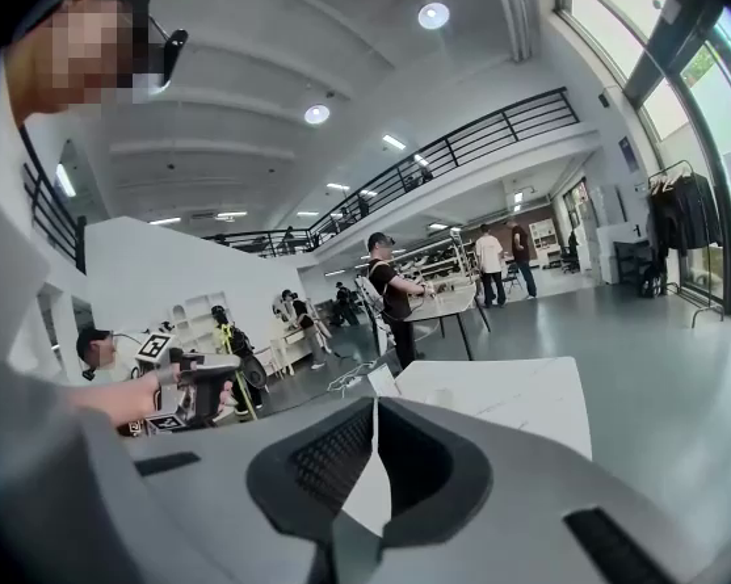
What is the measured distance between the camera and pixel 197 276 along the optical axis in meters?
3.02

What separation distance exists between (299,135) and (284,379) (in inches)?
265.15

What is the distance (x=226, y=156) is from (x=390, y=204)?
5452 mm

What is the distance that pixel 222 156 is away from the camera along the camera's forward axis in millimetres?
4882

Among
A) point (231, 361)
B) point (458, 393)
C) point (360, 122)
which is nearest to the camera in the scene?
point (231, 361)

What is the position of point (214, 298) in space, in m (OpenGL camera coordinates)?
(-2.724, -0.088, -3.150)

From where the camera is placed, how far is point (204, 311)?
2.94 meters

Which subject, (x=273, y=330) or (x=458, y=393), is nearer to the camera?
(x=458, y=393)

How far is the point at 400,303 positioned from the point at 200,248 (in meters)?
3.82

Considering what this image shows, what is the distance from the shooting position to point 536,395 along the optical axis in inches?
16.46

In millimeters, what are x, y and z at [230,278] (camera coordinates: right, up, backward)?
(-2615, 276, -3486)

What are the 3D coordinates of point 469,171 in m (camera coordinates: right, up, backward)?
(1.929, 2.338, -3.192)

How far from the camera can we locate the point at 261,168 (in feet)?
19.63

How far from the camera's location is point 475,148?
311.7 cm

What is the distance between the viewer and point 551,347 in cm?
159.1

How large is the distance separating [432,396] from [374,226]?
490.6cm

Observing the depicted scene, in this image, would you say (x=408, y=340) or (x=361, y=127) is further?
(x=361, y=127)

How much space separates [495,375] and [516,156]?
4057 mm

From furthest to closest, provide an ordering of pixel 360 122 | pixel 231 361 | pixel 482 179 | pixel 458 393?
1. pixel 360 122
2. pixel 482 179
3. pixel 458 393
4. pixel 231 361

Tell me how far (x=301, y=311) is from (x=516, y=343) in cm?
359.5

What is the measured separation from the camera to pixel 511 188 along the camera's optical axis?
12.980 ft

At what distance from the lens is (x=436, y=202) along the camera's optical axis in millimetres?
3850

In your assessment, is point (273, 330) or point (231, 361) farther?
point (273, 330)
